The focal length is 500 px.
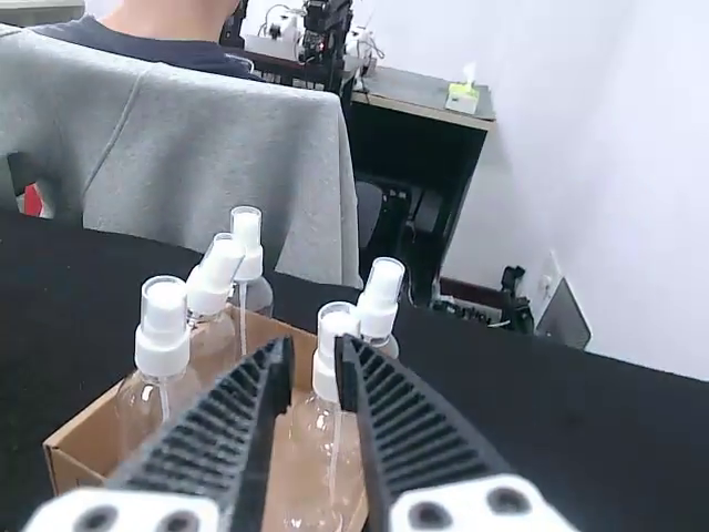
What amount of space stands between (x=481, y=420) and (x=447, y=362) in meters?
0.057

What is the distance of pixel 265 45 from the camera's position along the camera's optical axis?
47.01 inches

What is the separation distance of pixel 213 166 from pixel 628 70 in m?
1.039

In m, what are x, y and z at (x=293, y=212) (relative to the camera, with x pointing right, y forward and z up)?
(-0.067, 0.609, 0.058)

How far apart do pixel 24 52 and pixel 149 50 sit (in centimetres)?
12.4

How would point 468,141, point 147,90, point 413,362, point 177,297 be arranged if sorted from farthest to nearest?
point 468,141 > point 147,90 > point 413,362 > point 177,297

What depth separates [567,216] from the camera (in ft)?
4.365

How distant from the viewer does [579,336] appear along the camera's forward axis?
1.150m

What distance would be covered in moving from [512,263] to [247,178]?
1183 mm

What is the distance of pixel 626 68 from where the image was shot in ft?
3.834

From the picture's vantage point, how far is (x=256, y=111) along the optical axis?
0.558 meters

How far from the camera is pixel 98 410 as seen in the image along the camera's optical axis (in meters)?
0.266

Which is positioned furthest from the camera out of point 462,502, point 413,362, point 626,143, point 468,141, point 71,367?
point 468,141

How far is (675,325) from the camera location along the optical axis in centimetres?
87.0

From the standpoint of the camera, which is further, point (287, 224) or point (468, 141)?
point (468, 141)

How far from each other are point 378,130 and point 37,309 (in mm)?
1121

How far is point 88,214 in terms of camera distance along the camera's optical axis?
0.611m

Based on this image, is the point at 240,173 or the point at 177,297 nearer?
the point at 177,297

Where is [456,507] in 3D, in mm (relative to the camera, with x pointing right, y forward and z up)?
(16, 75, -36)

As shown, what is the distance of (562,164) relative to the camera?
1.386 meters

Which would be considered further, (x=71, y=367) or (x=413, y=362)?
(x=413, y=362)

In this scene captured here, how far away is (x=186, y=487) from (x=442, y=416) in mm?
47

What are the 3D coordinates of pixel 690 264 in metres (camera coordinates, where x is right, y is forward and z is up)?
(0.582, 0.859, -0.007)
